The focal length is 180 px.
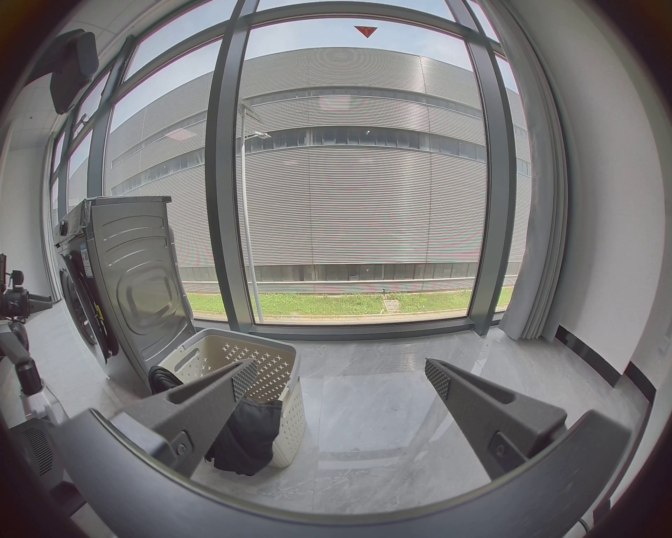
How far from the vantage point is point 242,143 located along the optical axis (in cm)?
75.7

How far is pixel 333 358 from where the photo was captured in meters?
0.87

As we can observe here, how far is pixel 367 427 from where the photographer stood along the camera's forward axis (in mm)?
515

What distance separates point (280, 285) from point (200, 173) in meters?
0.79

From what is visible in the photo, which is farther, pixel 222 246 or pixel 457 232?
pixel 457 232

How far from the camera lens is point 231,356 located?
54.4cm

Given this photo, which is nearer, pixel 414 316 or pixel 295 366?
pixel 295 366

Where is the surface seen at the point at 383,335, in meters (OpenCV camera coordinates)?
(0.275, 0.386, 1.006)

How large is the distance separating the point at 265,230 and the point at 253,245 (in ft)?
0.36

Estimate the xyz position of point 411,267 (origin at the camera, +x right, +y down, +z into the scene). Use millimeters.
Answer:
(421, -5, 974)

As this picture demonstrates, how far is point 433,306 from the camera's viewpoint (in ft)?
3.45

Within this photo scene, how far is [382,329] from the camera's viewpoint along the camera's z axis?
3.394 feet

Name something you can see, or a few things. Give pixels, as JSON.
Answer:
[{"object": "curtain", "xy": [539, 246]}]

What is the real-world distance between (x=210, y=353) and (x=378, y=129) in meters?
1.20

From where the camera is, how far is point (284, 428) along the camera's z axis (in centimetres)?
33.8

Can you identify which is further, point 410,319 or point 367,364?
point 410,319

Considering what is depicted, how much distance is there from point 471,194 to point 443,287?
57.9cm

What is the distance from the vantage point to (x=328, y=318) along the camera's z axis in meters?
1.07
